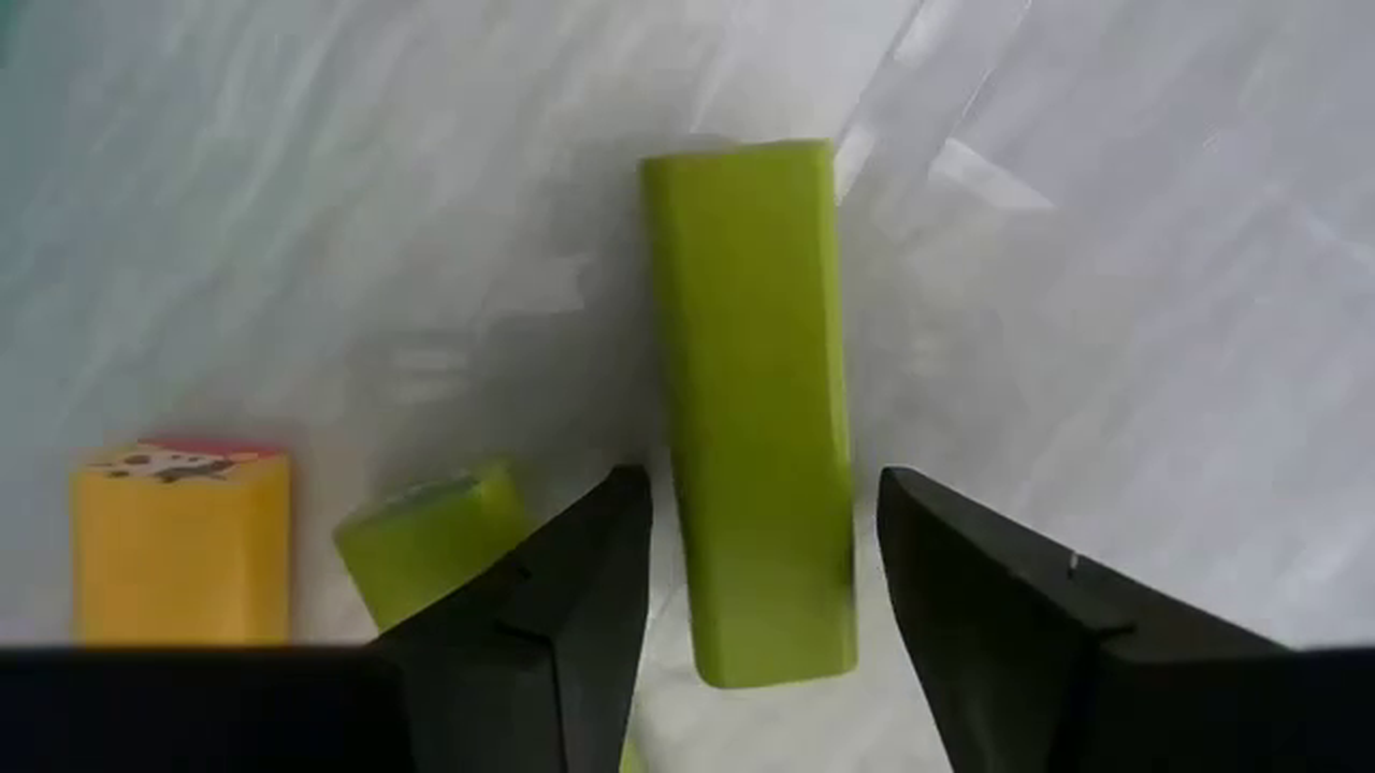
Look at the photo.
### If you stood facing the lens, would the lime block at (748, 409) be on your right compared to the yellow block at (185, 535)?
No

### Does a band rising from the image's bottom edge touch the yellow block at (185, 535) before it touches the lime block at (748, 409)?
Yes

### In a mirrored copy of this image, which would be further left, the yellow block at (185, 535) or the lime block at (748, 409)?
The lime block

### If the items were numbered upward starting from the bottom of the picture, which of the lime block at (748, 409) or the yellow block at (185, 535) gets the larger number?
The lime block

